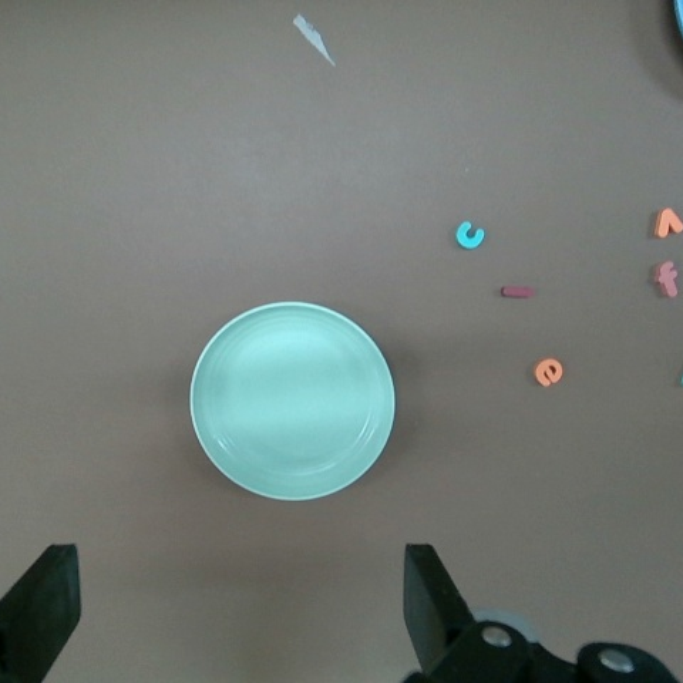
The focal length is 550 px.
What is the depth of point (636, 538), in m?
0.563
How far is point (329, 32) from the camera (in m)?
0.494
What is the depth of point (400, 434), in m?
0.556
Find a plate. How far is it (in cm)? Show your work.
Position in the image: (290, 383)
Opposite edges: (191, 401), (393, 401)
Size in the image = 393 - 191 = 202 px
Physical size: about 19.5 cm
Depth = focal length * physical size / size in the image = 550 * 19.5 / 202 = 53.1 cm
